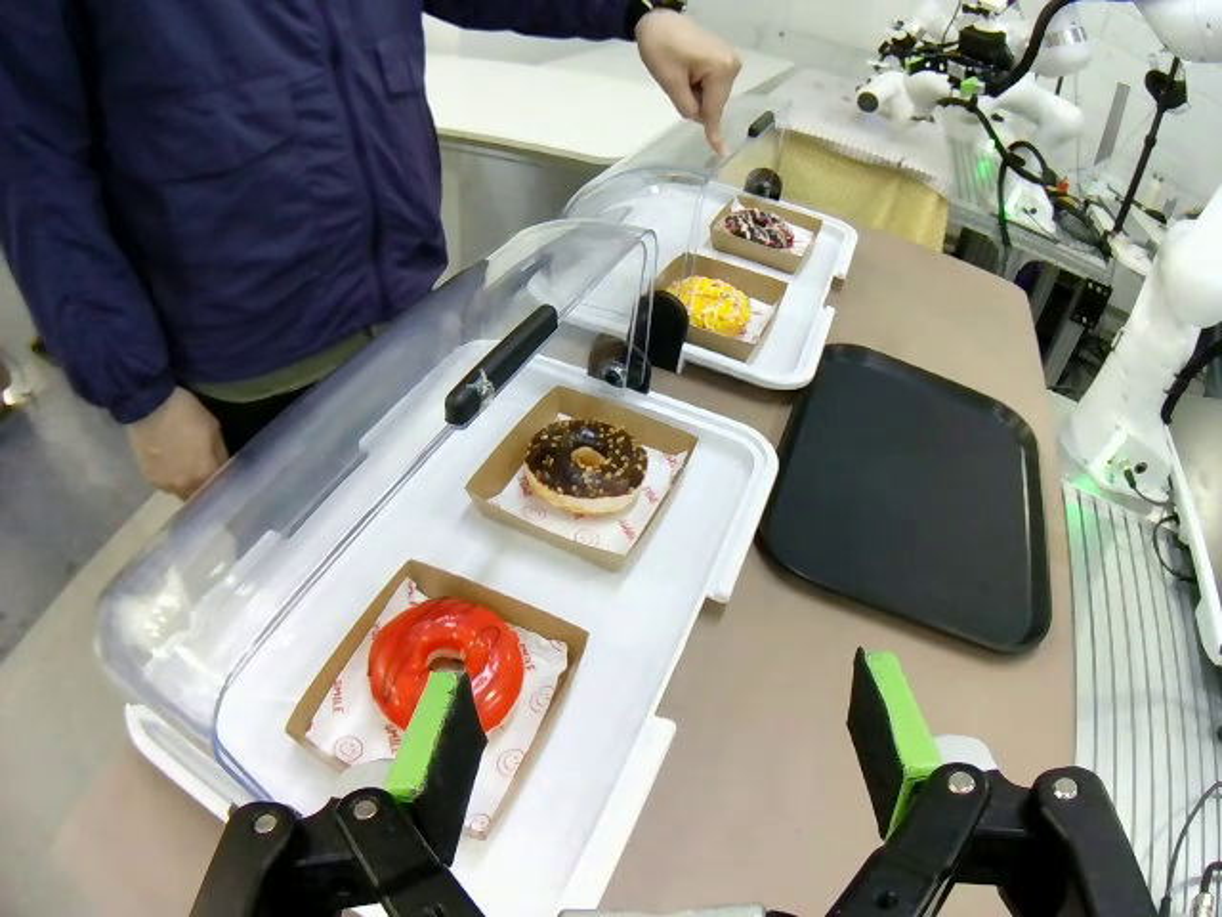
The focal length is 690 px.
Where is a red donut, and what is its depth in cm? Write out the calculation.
Pixel: (443, 629)
Edges: (369, 662), (524, 666)
Apparent span = sqrt((524 - 369)^2 + (666 - 662)^2) = 155 px
True span ≈ 9.3 cm
Depth = focal length * true span / apparent span = 690 * 9.3 / 155 = 41.4 cm
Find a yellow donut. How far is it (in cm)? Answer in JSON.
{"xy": [718, 306], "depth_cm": 71.3}
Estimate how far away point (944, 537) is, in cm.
54.8
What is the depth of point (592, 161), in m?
1.098
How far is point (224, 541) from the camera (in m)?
0.287
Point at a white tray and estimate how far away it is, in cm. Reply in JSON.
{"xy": [638, 610], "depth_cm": 46.7}
